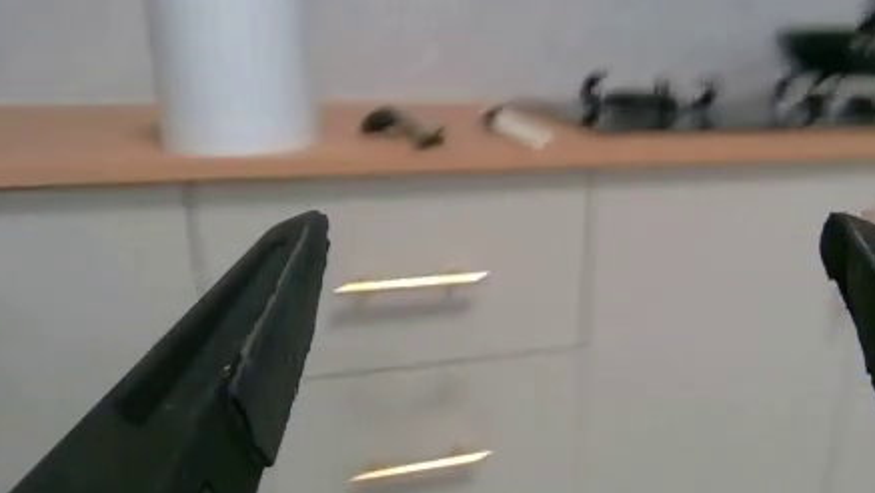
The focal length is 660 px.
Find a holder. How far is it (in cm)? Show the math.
Pixel: (231, 41)
Edges: (150, 49), (301, 32)
Size in pixels = √((301 − 150)² + (49 − 32)²) = 152 px
Physical size ≈ 13.0 cm
Distance from the camera = focal length × physical size ÷ size in pixels = 660 × 13.0 ÷ 152 = 56.4 cm
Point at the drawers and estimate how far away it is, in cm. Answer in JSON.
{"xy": [403, 283], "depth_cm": 66.5}
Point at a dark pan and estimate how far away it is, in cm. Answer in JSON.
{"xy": [871, 41], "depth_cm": 85.1}
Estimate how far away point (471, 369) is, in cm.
74.5
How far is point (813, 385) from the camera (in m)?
0.91
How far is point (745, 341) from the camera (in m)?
0.84
